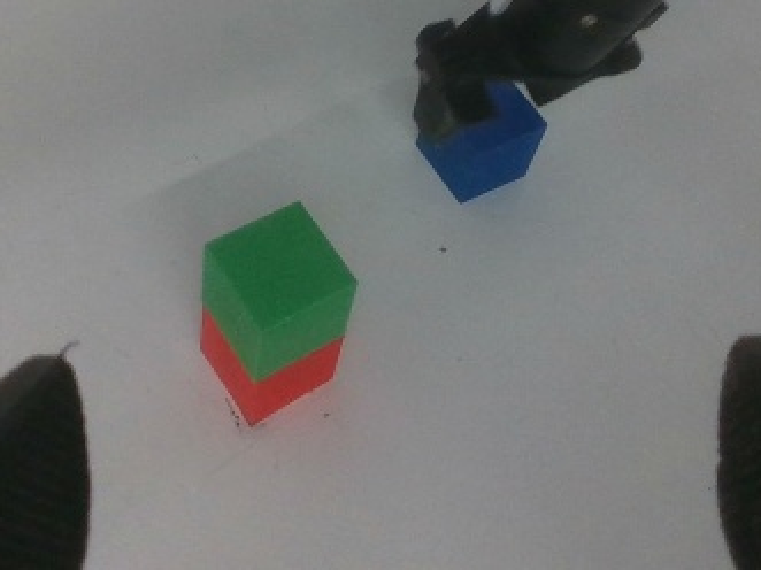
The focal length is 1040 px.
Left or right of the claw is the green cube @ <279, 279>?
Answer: Left
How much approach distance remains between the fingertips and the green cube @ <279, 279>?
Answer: 30.2 cm
